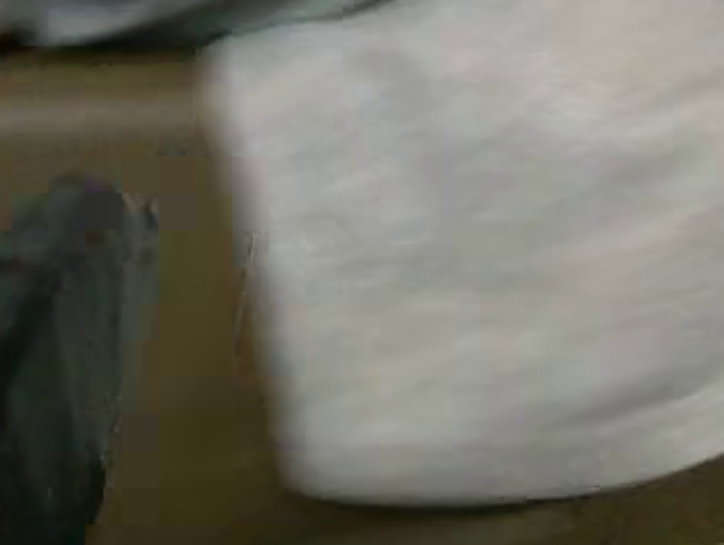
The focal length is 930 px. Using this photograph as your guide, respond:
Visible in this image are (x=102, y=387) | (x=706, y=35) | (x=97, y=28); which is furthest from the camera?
(x=706, y=35)

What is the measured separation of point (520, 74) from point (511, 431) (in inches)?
3.89

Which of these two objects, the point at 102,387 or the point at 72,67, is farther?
the point at 72,67

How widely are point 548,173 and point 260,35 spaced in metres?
0.086

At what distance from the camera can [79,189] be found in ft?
0.307

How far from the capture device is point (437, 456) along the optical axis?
0.862 ft

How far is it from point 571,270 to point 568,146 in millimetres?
34

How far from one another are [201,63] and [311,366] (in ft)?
0.284

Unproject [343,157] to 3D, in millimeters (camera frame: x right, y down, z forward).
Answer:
(-5, -31, 247)

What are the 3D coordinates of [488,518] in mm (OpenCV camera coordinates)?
(44, 84, 328)

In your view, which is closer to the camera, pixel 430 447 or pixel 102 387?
pixel 102 387

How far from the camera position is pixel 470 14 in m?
0.257

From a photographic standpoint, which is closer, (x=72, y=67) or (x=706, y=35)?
(x=72, y=67)

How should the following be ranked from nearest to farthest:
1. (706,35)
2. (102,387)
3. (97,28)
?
(102,387), (97,28), (706,35)

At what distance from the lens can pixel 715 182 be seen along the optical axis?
0.259 metres

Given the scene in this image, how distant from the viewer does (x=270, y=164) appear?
9.64 inches

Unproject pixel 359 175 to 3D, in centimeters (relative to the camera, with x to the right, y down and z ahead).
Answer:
(-0.1, -2.6, 24.7)

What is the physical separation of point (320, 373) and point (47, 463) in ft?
0.592

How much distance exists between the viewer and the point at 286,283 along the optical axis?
0.250 m

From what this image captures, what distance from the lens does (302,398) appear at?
0.259m

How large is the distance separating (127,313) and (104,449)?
1.4 centimetres

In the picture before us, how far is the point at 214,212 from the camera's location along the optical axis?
247 millimetres

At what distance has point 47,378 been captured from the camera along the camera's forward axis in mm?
75
